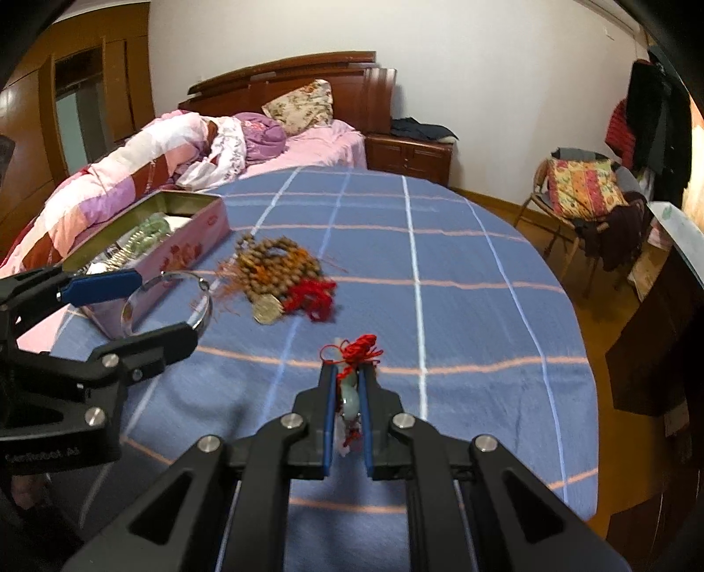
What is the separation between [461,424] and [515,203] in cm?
213.2

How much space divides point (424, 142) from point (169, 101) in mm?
2721

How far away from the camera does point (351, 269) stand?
24.5 centimetres

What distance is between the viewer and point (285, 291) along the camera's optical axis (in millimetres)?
207

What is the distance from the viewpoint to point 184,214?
1.055 feet

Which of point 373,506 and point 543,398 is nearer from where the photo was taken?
point 373,506

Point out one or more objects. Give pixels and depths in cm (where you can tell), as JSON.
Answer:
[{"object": "red knotted cord", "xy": [357, 350]}, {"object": "bed", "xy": [176, 150], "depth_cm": 75.7}, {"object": "round table", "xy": [440, 247], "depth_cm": 26.5}, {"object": "cushion", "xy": [585, 189]}, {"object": "dark cabinet", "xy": [651, 335]}]

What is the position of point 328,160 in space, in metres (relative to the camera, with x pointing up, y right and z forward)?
(0.633, -0.067, 1.106)

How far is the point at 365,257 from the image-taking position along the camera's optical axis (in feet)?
0.845

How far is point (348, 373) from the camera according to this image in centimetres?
10.5

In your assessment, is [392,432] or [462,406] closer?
[392,432]

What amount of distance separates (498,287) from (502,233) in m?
0.107

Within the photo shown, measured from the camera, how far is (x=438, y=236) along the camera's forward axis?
10.99 inches

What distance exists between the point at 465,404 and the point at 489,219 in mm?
259

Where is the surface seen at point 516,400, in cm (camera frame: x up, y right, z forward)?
(-6.2, 10.8, 13.5)

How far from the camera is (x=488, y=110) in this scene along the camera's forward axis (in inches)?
50.76

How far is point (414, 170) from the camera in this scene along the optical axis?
56.97 inches

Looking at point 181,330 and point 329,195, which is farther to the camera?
point 329,195
